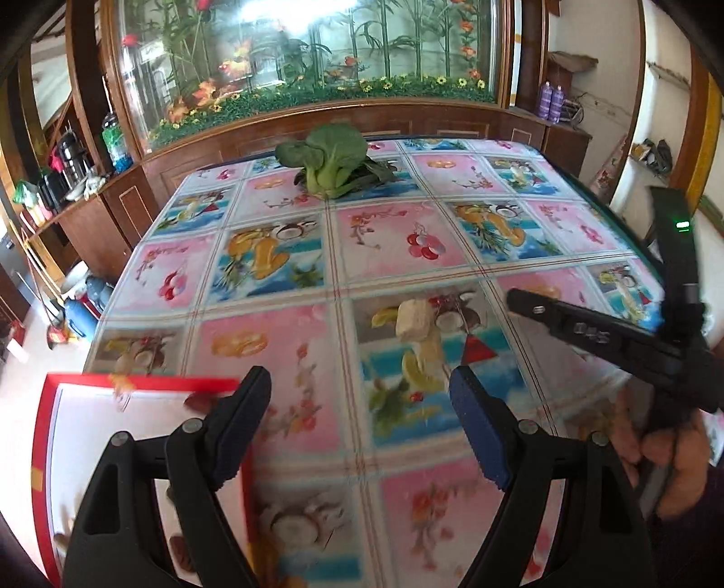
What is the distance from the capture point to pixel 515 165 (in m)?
0.432

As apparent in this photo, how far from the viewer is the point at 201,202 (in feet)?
1.293

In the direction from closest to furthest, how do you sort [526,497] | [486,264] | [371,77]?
1. [526,497]
2. [486,264]
3. [371,77]

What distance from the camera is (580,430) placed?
14.8 centimetres

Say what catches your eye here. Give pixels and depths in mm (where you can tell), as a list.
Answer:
- red-rimmed white tray (136, 385): 164 mm
- green leafy vegetable (333, 165): 328 mm
- aquarium (317, 59)

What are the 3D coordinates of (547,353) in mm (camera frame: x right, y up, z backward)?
(163, -48, -197)

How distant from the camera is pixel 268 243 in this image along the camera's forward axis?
12.13 inches

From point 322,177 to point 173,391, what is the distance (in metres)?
0.295

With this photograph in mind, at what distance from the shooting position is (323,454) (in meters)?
0.163

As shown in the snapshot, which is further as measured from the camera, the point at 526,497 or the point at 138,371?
the point at 138,371

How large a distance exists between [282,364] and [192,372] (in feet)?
0.280

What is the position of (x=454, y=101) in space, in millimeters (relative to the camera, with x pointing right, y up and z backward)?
(443, 910, -999)

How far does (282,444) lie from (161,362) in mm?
145

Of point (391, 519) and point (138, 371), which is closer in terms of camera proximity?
point (391, 519)

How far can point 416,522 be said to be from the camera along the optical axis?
128mm

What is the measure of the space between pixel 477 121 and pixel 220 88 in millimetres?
1185

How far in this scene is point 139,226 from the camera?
3.403 feet

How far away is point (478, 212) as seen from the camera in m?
0.332
